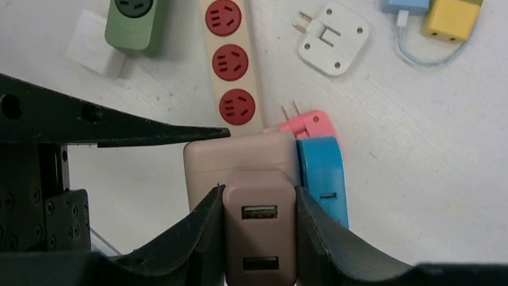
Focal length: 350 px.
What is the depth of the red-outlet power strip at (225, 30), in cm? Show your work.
Physical size ≈ 4.5 cm
Opposite edges: (205, 34), (249, 27)
Size in pixels = √((249 - 205)² + (34 - 27)²) = 45 px
Depth = focal length · physical size / size in pixels = 350 · 4.5 / 45 = 35.0 cm
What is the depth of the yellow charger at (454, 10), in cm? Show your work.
Physical size ≈ 4.2 cm
Opposite edges: (431, 3), (476, 18)
Size in pixels = √((476 - 431)² + (18 - 3)²) = 47 px
Depth = focal length · physical size / size in pixels = 350 · 4.2 / 47 = 31.3 cm
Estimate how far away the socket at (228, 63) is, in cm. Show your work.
Physical size ≈ 3.6 cm
Opposite edges: (217, 75), (243, 49)
Size in pixels = √((243 - 217)² + (75 - 49)²) = 37 px
Depth = focal length · physical size / size in pixels = 350 · 3.6 / 37 = 34.1 cm
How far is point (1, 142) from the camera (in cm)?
10.2
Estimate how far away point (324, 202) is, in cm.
14.6
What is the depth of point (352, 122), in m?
0.37
